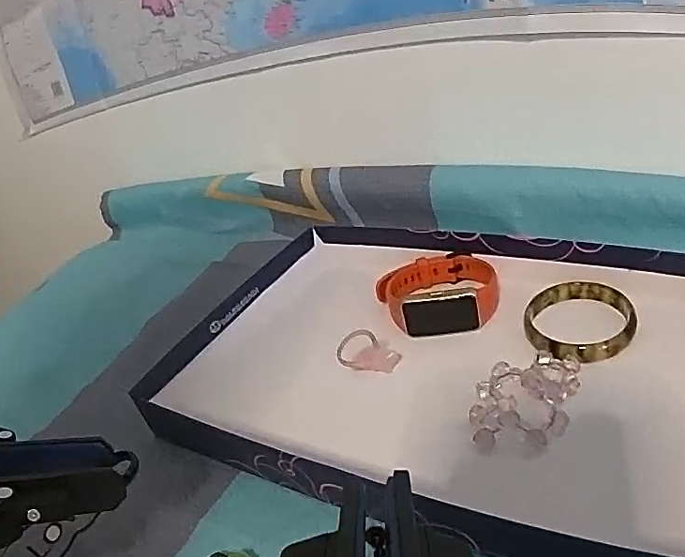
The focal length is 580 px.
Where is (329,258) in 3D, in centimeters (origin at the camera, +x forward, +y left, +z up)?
(41.2, 0.9, 1.4)

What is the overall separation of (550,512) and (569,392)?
67 millimetres

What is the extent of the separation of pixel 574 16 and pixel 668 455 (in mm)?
269

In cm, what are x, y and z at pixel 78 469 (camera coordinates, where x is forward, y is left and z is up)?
(19.3, 10.2, -6.9)

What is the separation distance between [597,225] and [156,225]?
1.506 feet

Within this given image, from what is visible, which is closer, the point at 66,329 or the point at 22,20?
the point at 66,329

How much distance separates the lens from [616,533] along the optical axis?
18.4 cm

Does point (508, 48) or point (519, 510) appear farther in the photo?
point (508, 48)

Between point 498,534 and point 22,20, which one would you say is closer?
point 498,534

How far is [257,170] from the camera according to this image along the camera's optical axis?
541 mm

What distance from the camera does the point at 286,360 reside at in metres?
0.334

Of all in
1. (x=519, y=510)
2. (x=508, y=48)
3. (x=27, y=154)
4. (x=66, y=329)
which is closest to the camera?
(x=519, y=510)

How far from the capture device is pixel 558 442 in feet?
0.756

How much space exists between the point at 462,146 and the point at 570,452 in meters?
0.256

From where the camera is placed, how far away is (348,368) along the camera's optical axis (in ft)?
1.026

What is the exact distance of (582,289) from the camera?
12.09 inches

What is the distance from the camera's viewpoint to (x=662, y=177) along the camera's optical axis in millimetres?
332

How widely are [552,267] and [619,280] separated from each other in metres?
0.041

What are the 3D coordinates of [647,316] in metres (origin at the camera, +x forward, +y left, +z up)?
(0.280, -0.164, -0.017)

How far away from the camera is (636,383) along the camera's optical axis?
0.244 m

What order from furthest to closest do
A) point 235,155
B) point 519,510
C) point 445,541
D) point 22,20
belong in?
point 22,20
point 235,155
point 519,510
point 445,541

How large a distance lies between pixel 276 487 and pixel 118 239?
1.485 ft

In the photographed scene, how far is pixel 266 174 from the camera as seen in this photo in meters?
0.516
